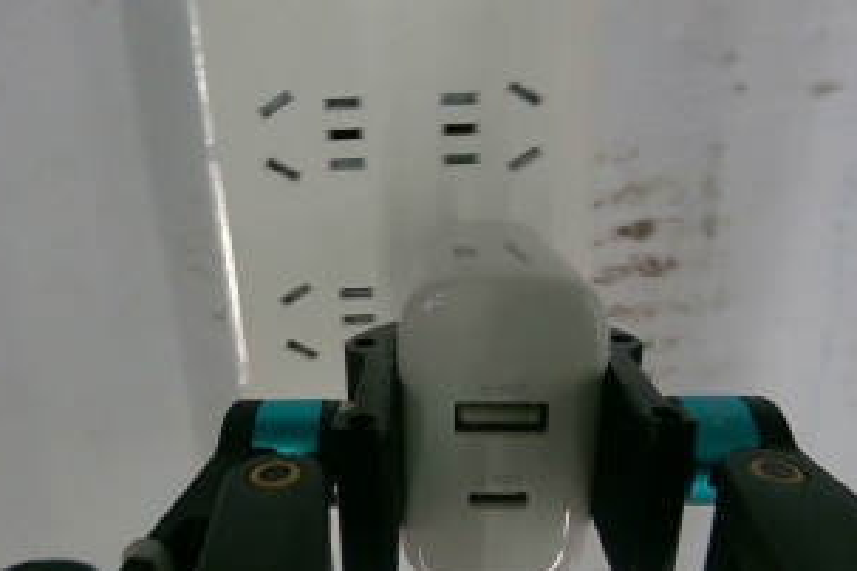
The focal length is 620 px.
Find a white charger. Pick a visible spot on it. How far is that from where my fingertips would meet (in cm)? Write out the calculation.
Where the fingertips would meet: at (471, 385), depth ≈ 11.2 cm
White charger: at (504, 332), depth ≈ 8.8 cm
Ahead = object depth − fingertip depth = 8.8 − 11.2 = -2.4 cm
Right of the fingertips ≈ 0.3 cm
Down from the fingertips ≈ -0.9 cm
Distance = √(ahead² + right² + down²) = √((-2.4)² + 0.3² + (-0.9)²) = 2.6 cm
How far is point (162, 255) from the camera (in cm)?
16.6
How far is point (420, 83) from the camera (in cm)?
13.0
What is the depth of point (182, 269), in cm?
16.8
